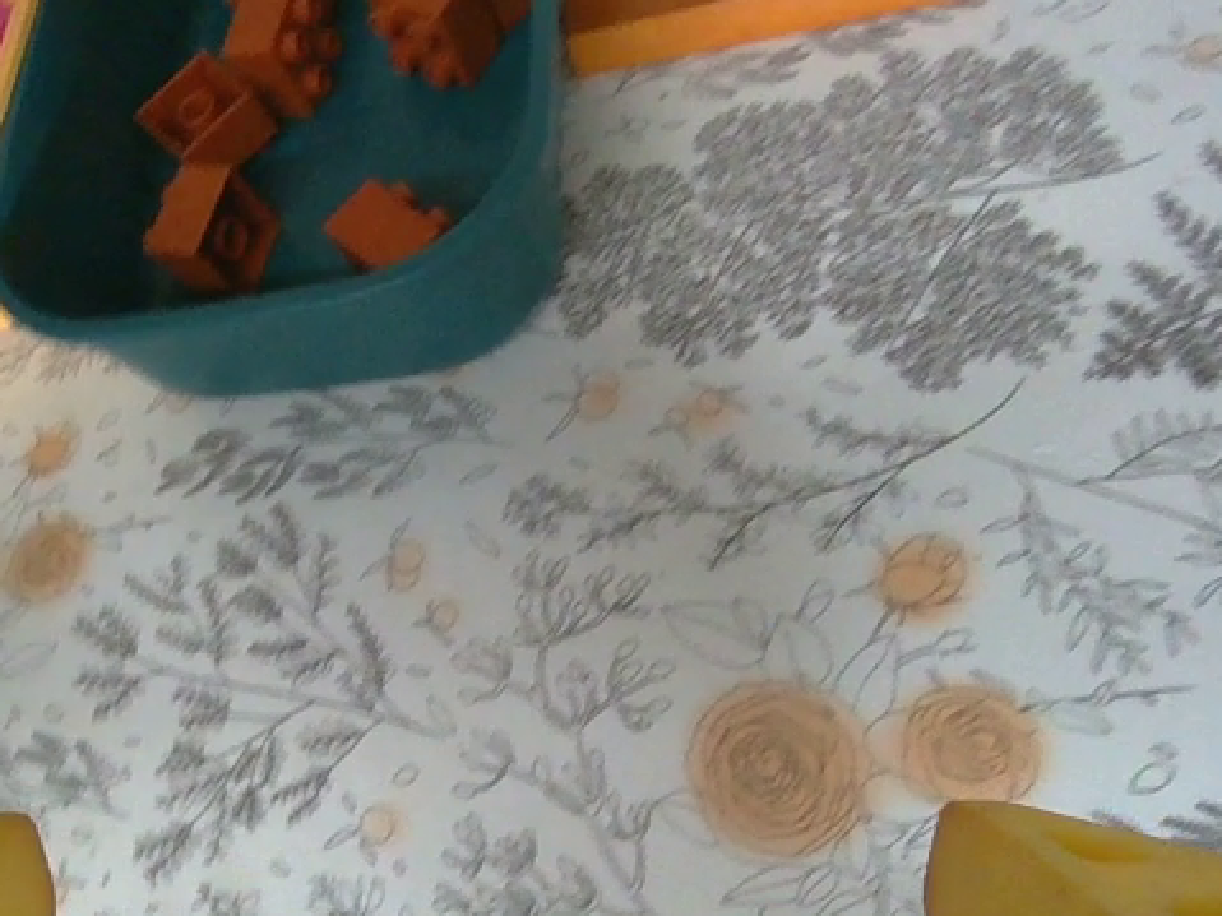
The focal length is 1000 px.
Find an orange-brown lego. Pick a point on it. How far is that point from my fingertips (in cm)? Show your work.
Where the fingertips would meet: at (489, 858), depth ≈ 9.3 cm
Orange-brown lego: at (210, 236), depth ≈ 29.9 cm
Forward = object depth - fingertip depth = 29.9 - 9.3 = 20.6 cm
Right of the fingertips ≈ -8.1 cm
Down from the fingertips ≈ -10.9 cm
Total distance = √(forward² + right² + down²) = √(20.6² + (-8.1)² + (-10.9)²) = 24.7 cm
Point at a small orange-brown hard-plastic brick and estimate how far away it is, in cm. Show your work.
Pixel: (205, 116)
Edge pixels: (169, 80), (247, 157)
Apparent span = √((247 - 169)² + (157 - 80)²) = 110 px
Actual span ≈ 3.7 cm
Depth = focal length × actual span / apparent span = 1000 × 3.7 / 110 = 33.6 cm
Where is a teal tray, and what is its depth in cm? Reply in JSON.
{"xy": [131, 1], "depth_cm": 33.9}
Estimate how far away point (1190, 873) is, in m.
0.07
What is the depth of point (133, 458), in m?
0.31
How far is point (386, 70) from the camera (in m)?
0.34
